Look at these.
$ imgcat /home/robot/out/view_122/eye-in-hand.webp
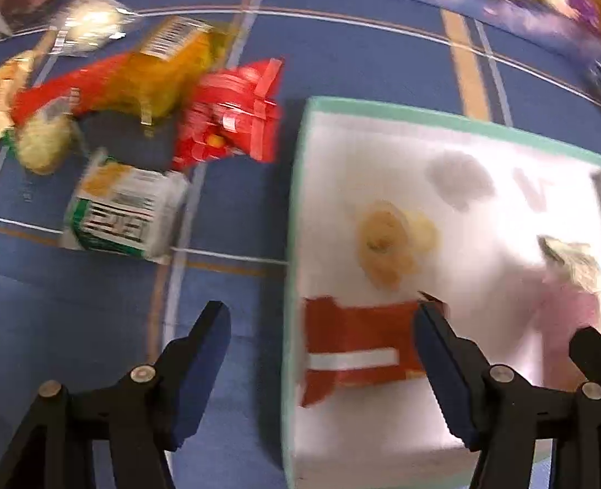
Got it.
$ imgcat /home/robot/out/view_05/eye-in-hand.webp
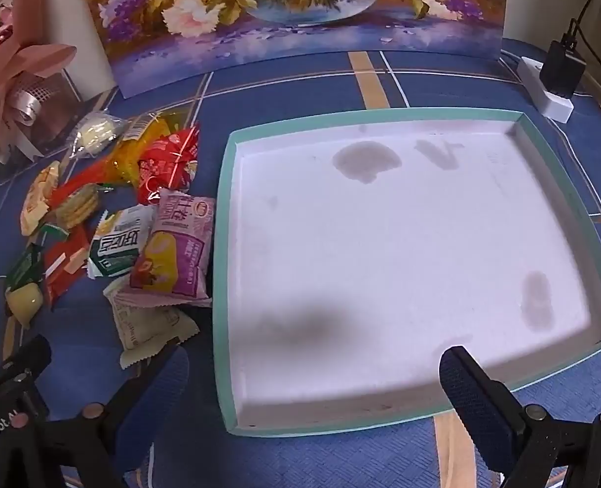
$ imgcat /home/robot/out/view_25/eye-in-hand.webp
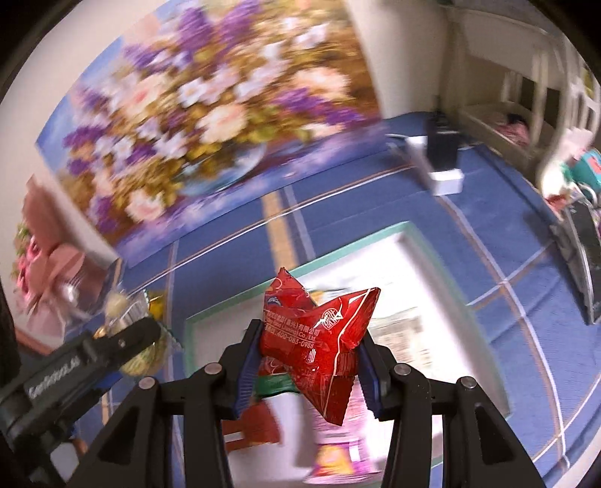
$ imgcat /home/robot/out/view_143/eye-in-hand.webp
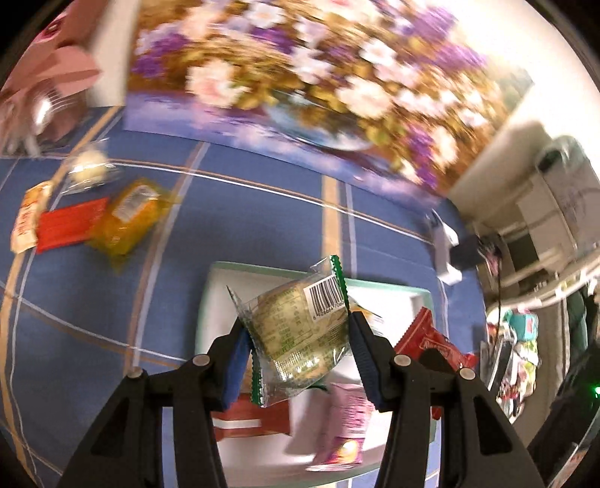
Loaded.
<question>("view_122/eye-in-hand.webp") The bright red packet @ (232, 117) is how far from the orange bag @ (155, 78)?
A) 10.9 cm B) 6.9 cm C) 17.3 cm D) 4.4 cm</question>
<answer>B) 6.9 cm</answer>
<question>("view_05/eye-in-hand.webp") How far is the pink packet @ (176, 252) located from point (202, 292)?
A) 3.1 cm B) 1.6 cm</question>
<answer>A) 3.1 cm</answer>
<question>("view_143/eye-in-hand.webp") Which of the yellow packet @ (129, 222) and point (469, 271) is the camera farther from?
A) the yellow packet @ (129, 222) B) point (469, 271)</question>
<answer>B) point (469, 271)</answer>
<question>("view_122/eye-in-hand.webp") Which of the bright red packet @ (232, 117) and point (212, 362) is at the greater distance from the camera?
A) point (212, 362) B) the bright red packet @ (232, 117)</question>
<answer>B) the bright red packet @ (232, 117)</answer>
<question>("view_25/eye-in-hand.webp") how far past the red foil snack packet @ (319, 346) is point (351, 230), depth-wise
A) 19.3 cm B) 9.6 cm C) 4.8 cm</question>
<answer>A) 19.3 cm</answer>
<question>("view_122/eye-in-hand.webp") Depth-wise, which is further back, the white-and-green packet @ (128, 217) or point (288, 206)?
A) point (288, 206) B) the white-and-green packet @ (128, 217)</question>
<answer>A) point (288, 206)</answer>
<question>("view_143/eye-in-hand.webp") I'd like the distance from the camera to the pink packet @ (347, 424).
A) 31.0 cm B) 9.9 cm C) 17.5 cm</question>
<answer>C) 17.5 cm</answer>
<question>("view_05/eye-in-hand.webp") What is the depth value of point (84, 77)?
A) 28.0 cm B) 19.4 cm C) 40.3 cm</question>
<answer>C) 40.3 cm</answer>
